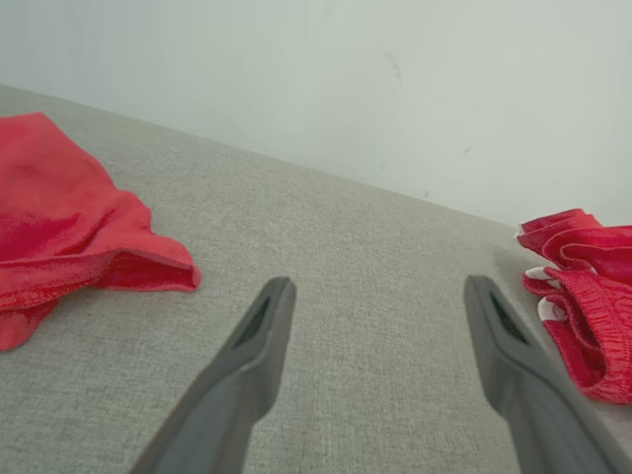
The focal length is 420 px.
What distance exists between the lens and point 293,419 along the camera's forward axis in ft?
0.57

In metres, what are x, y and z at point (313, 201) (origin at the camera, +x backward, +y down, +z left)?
(-0.338, -0.028, 0.001)

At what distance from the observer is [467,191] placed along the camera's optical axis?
70.4cm

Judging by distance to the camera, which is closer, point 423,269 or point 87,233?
point 87,233

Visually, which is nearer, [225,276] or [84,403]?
[84,403]

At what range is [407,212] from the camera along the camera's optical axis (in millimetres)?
378

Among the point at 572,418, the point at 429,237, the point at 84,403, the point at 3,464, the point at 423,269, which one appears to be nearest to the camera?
the point at 572,418

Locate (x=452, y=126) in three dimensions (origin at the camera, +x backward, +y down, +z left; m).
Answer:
(-0.645, -0.173, -0.212)

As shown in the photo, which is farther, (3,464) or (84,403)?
(84,403)

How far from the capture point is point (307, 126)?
2.134ft

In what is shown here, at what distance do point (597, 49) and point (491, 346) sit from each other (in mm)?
694

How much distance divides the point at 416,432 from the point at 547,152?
627 mm

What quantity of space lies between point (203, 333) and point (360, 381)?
0.250 ft

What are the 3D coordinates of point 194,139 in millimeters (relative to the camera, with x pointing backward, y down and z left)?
(-393, -86, 105)

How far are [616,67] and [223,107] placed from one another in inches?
23.11

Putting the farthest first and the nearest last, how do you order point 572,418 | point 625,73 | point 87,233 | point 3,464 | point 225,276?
point 625,73
point 225,276
point 87,233
point 3,464
point 572,418

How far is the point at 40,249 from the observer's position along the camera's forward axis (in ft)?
0.62

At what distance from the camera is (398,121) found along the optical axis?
0.64 m

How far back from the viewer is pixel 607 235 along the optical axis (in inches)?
9.95

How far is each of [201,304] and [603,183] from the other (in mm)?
747

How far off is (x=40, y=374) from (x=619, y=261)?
0.31 m

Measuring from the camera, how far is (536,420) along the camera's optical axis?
0.206 ft

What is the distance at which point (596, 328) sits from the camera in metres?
0.21
